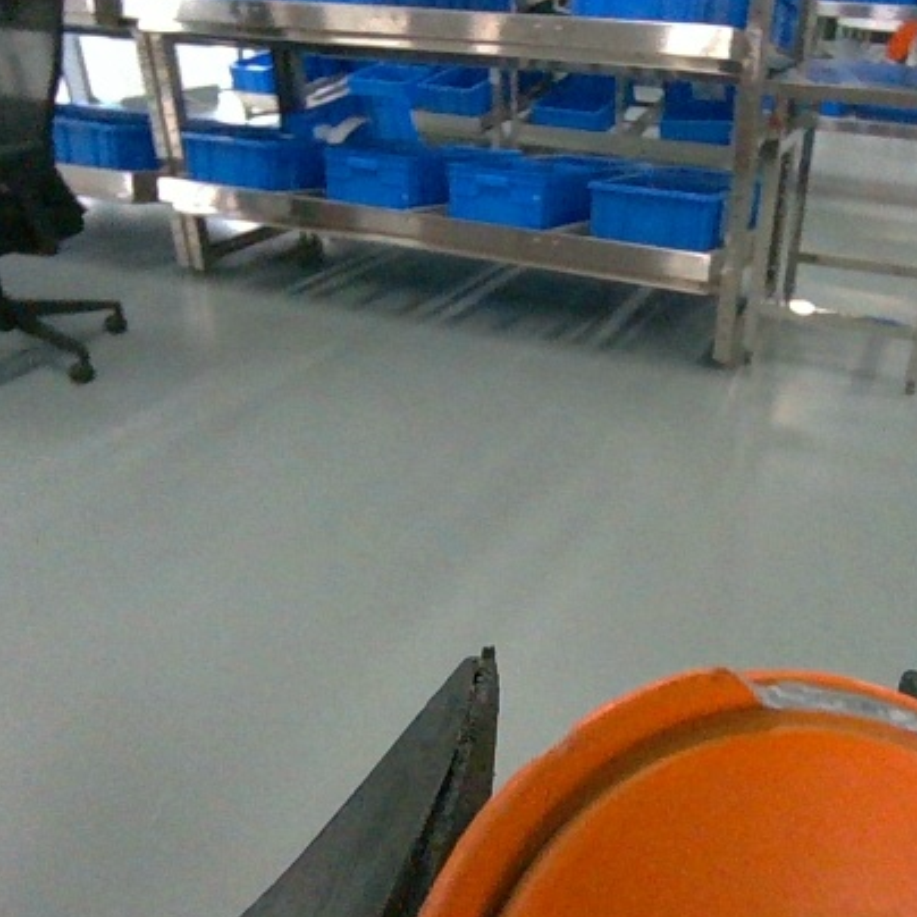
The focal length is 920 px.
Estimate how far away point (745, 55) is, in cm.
219.8
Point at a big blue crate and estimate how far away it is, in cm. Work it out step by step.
Location: (670, 207)
Endpoints: (594, 197), (722, 214)
Span in pixels = sqrt((722 - 594)^2 + (214 - 197)^2) = 129 px
Actual span ≈ 34.2 cm
Depth = focal length * actual span / span in pixels = 920 * 34.2 / 129 = 243.9 cm
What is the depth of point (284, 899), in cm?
6.2
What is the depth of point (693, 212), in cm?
235.6
